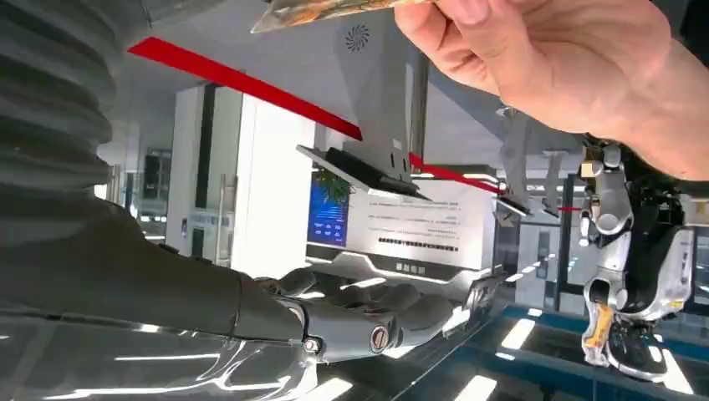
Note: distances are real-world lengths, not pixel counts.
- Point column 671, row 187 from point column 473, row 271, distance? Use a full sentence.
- The actual distance between point column 671, row 187 and point column 473, row 271 is close to 4.60 m.
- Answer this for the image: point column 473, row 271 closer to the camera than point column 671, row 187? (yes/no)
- no
